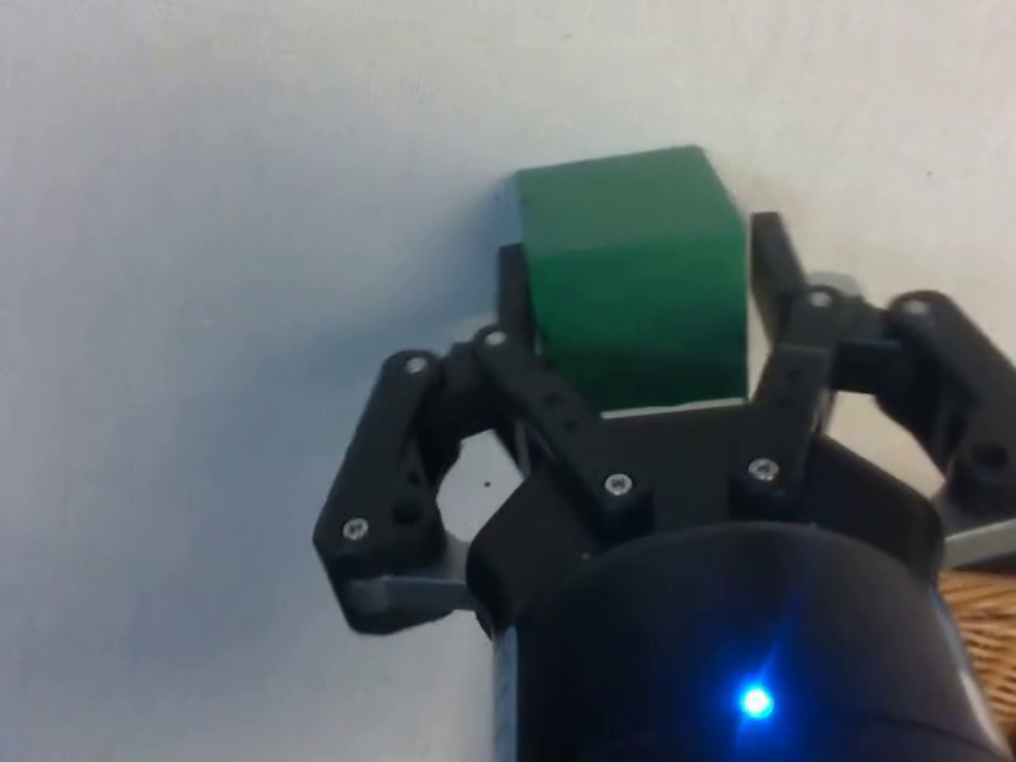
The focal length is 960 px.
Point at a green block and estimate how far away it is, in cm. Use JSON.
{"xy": [637, 238], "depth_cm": 21.2}
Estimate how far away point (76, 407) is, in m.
0.292
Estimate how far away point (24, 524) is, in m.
0.317
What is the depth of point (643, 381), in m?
0.229
